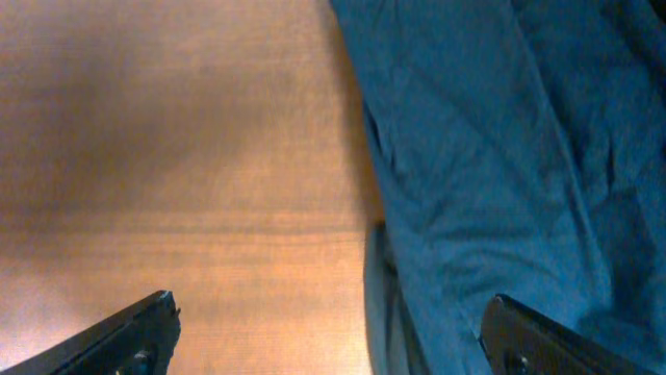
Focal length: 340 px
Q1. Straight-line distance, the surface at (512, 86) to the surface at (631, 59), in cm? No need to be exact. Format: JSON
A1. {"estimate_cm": 10}

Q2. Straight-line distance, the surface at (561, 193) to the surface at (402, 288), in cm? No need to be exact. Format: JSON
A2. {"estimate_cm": 15}

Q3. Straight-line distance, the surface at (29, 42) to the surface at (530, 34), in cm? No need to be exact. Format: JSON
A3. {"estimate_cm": 48}

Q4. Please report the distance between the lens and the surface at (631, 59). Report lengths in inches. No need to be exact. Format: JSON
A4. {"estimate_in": 11}

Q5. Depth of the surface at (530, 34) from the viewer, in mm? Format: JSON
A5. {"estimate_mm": 300}

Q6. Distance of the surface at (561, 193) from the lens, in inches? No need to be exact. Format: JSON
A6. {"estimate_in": 11}

